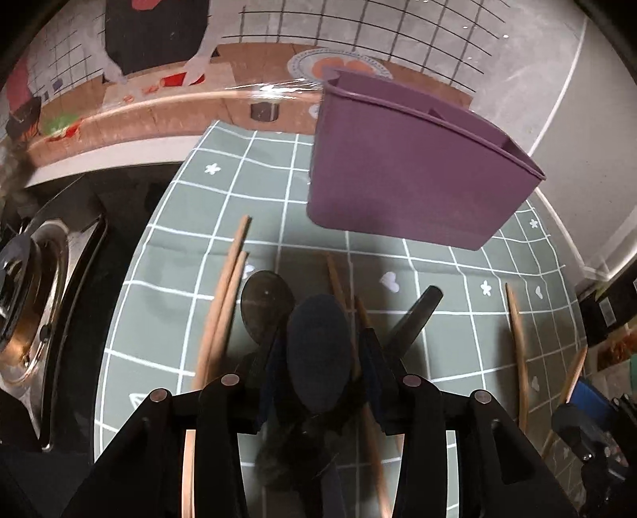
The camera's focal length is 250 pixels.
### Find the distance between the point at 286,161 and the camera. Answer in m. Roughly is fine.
From the lens, the point at 286,161 is about 0.23 m away.

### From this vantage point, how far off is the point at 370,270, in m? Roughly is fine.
Along the camera's viewing axis, the point at 370,270 is 0.17 m out.

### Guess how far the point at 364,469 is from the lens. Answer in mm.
The depth of the point at 364,469 is 99 mm.

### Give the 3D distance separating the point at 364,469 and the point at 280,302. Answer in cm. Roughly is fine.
Measured point to point, the point at 364,469 and the point at 280,302 are 11 cm apart.

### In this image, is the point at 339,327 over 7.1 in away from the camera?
No.

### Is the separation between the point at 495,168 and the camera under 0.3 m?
Yes.

